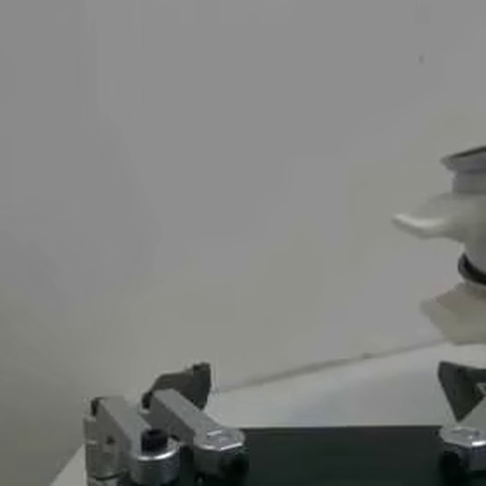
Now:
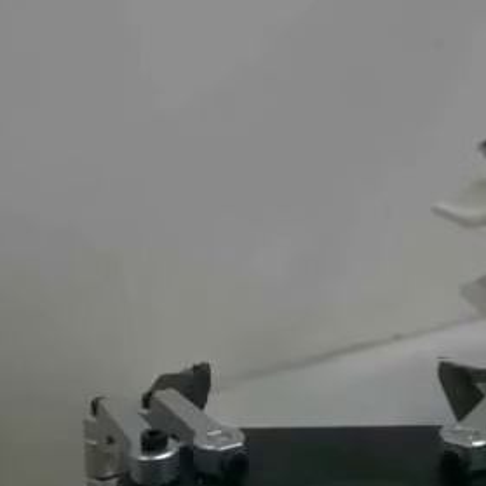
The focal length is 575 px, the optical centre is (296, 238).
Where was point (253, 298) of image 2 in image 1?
[219, 309]
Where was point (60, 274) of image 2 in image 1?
[21, 275]
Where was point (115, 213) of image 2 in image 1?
[82, 215]
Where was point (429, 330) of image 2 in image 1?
[397, 349]
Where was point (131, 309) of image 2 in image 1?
[93, 315]
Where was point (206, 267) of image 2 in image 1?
[172, 275]
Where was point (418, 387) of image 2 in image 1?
[381, 407]
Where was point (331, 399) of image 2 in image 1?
[292, 416]
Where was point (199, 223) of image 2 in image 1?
[167, 230]
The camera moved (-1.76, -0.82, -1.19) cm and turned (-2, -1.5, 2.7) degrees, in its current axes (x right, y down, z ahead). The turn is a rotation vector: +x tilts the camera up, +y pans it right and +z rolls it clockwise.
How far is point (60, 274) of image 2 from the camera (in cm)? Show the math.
In image 1: (21, 275)
Lens distortion: small
Without the rotation = (21, 275) rotated by (2, 1.5, -2.7) degrees = (41, 267)
Disparity in x = 41 - 60 = -19 px
Pixels from centre = 41 - 296 = -255 px
Depth = (focal length * move right - pixels from centre * move ahead) / disparity = (575 * (-1.76) - (-255) * (-1.19)) / (-19) = (-1012 - 303.45) / (-19) = -1315.45 / (-19) = 69.2 cm
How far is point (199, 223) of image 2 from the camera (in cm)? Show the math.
In image 1: (167, 230)
Lens distortion: small
Without the rotation = (167, 230) rotated by (2, 1.5, -2.7) degrees = (182, 216)
Disparity in x = 182 - 199 = -17 px
Pixels from centre = 182 - 296 = -114 px
Depth = (focal length * move right - pixels from centre * move ahead) / disparity = (575 * (-1.76) - (-114) * (-1.19)) / (-17) = (-1012 - 135.66) / (-17) = -1147.66 / (-17) = 67.5 cm
